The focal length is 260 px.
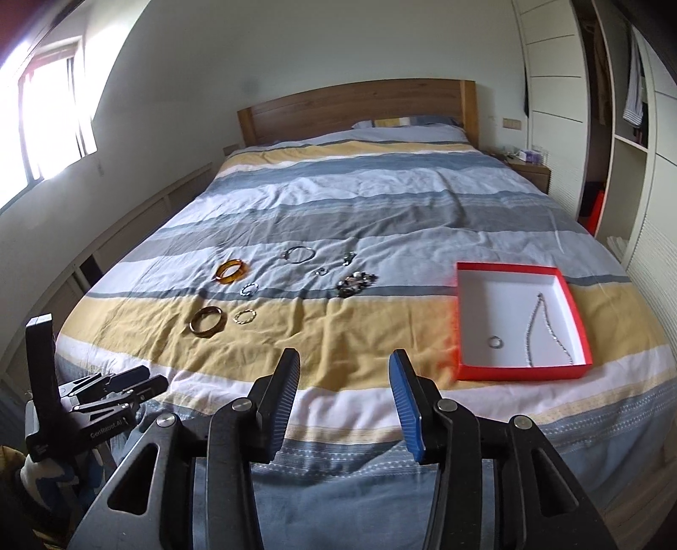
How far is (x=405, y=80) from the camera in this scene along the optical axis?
1393 millimetres

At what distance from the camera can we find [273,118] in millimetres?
1705

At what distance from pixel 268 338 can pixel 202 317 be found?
180 mm

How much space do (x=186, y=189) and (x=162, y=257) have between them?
1502 mm

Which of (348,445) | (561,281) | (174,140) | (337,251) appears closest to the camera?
(348,445)

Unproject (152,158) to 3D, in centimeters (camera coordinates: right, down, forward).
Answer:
(-141.9, -96.1, 136.5)

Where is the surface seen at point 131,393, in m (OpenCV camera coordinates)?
(-0.190, 0.094, 0.161)

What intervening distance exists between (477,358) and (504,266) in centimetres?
18.0

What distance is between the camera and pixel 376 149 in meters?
1.352

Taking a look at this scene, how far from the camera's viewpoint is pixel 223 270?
57.8 centimetres

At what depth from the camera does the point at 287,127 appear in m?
1.741

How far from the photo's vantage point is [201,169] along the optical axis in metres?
1.923

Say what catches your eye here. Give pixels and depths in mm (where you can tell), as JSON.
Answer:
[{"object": "dark brown bangle", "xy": [206, 322]}, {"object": "thin silver hoop", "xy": [299, 254]}, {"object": "silver chain necklace", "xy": [552, 334]}, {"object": "small ring", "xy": [495, 342]}, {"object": "gold ring", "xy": [246, 316]}, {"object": "red box", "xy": [523, 322], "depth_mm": 342}]

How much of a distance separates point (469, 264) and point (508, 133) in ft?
6.466

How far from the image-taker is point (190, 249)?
0.711 metres

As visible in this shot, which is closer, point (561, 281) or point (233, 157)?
point (561, 281)

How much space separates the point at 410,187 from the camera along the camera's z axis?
813 mm

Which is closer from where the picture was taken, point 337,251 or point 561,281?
point 561,281
